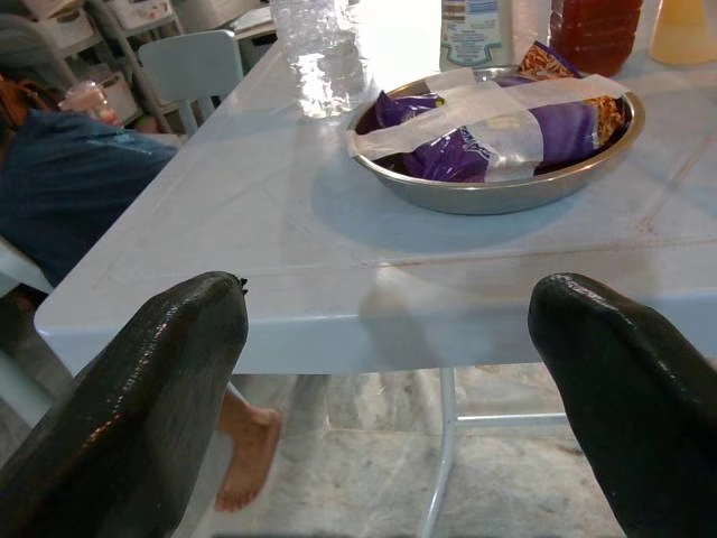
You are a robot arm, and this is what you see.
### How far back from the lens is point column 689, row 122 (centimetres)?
Around 27.5 centimetres.

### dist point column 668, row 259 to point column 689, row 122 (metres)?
Looks like 0.132 metres.

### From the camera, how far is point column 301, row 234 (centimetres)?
That's 26.5 centimetres.

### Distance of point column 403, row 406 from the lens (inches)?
Looks like 39.3 inches.

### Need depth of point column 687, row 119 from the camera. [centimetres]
It's about 27.8 centimetres away.

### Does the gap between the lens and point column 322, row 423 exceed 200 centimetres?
No

